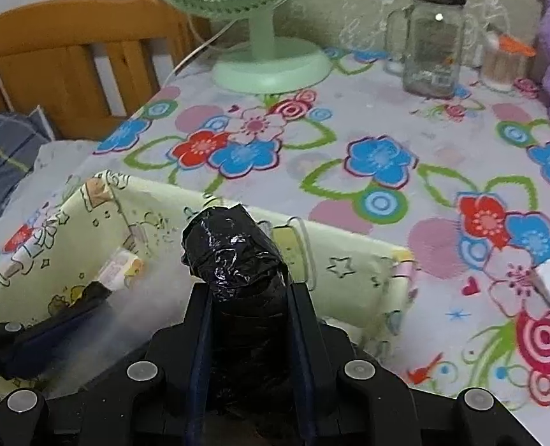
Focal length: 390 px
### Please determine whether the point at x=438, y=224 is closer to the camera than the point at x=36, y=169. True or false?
True

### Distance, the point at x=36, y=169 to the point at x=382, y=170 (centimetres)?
68.3

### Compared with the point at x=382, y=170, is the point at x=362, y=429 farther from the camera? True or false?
False

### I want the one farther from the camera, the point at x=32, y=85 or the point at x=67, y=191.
point at x=32, y=85

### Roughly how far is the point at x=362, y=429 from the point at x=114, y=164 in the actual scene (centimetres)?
41.0

